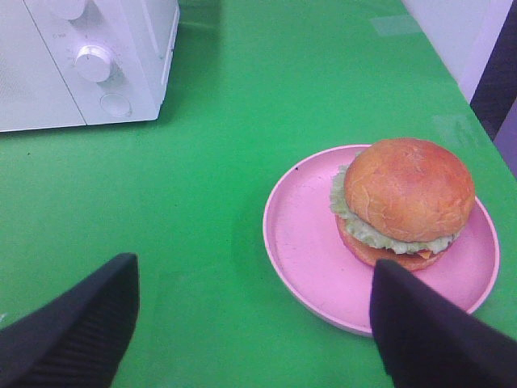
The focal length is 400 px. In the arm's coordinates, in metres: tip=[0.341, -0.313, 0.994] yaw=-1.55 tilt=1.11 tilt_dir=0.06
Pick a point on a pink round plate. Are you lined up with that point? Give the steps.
Pink round plate: pixel (308, 250)
Going straight down, the gripper lands: below the picture
Gap right in the picture ≈ 0.036 m
Gap up in the picture ≈ 0.153 m
Picture right, in the arm's axes = (cos(yaw), sin(yaw)) = (cos(-1.55), sin(-1.55)) = (0.021, -1.000)
Picture up, in the arm's axes = (-sin(yaw), cos(yaw)) = (1.000, 0.021)
Move = gap right × picture right + gap up × picture up = 0.036 × (0.021, -1.000) + 0.153 × (1.000, 0.021) = (0.154, -0.033) m
Goal = tip + move = (0.341, -0.313) + (0.154, -0.033) = (0.495, -0.346) m
Length of the move = √(0.154² + (-0.033)²) = 0.157 m
Lined up (within 0.02 m)? 0.157 ≥ 0.02, so no
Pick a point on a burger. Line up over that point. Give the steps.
Burger: pixel (406, 202)
Going straight down, the gripper lands: below the picture
Gap right in the picture ≈ 0.107 m
Gap up in the picture ≈ 0.137 m
Picture right, in the arm's axes = (cos(yaw), sin(yaw)) = (cos(-1.55), sin(-1.55)) = (0.021, -1.000)
Picture up, in the arm's axes = (-sin(yaw), cos(yaw)) = (1.000, 0.021)
Move = gap right × picture right + gap up × picture up = 0.107 × (0.021, -1.000) + 0.137 × (1.000, 0.021) = (0.139, -0.104) m
Goal = tip + move = (0.341, -0.313) + (0.139, -0.104) = (0.480, -0.417) m
Length of the move = √(0.139² + (-0.104)²) = 0.174 m
Lined up before moving (within 0.02 m)? 0.174 ≥ 0.02, so no
